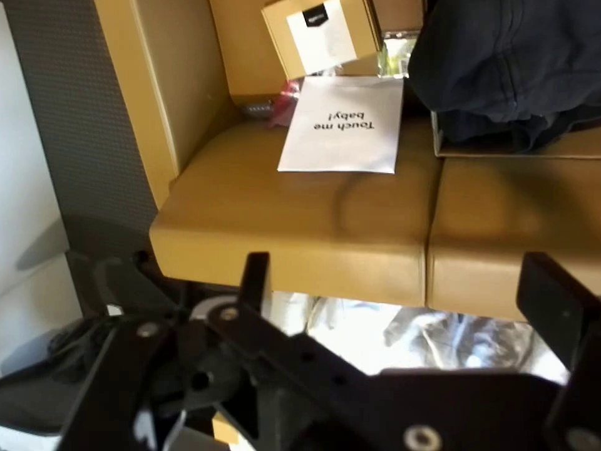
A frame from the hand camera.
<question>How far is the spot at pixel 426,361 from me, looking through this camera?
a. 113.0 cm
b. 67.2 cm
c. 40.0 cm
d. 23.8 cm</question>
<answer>a.</answer>
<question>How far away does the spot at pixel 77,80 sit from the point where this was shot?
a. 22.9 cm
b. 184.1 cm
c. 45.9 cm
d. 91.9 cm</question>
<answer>b.</answer>
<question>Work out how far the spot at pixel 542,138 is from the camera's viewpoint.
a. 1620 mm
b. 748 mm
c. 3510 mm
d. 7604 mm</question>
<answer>b.</answer>
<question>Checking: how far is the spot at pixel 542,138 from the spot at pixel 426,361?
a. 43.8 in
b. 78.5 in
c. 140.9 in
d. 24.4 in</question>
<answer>d.</answer>
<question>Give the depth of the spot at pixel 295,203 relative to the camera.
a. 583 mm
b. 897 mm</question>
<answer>b.</answer>
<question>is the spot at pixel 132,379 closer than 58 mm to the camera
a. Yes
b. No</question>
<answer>b.</answer>
